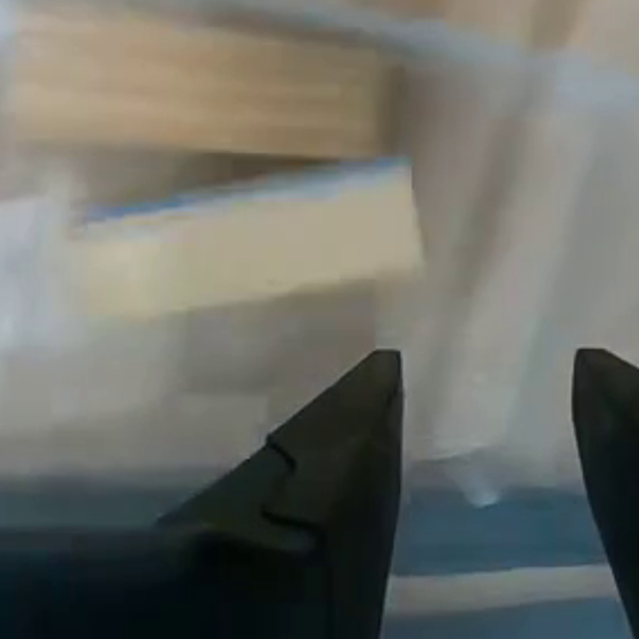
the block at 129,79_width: 2.7 cm
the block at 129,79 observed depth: 15.0 cm
